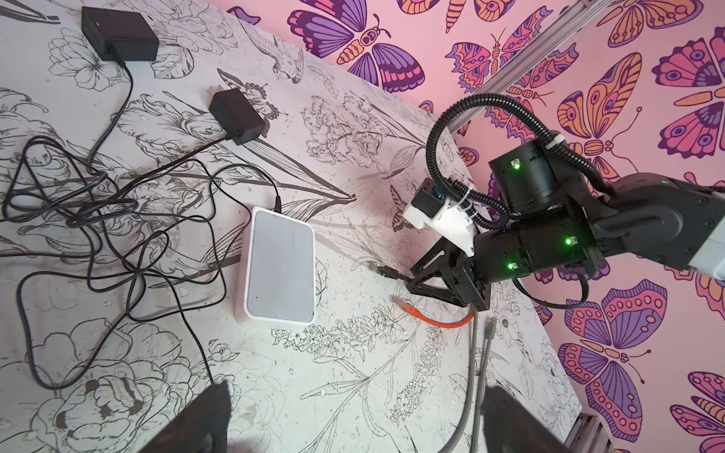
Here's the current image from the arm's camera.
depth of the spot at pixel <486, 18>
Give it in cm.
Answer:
Approximately 62.1 cm.
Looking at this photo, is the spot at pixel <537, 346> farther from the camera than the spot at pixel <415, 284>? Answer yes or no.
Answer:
Yes.
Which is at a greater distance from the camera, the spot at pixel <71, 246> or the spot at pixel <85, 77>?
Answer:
The spot at pixel <85, 77>.
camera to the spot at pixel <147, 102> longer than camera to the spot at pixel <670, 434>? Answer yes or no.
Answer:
No.
